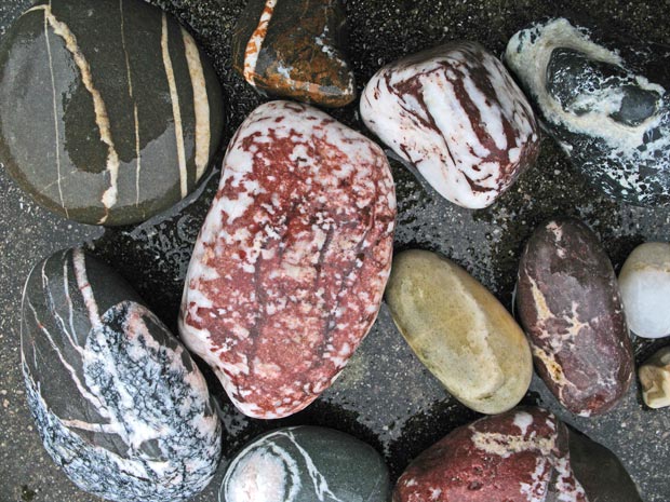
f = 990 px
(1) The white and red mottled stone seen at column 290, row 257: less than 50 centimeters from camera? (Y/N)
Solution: Y
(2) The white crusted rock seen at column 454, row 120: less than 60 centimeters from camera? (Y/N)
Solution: Y
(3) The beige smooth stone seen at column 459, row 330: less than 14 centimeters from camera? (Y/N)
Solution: N
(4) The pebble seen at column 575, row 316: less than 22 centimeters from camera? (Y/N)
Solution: N
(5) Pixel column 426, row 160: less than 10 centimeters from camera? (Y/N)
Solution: N
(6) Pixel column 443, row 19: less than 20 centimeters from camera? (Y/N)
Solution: N
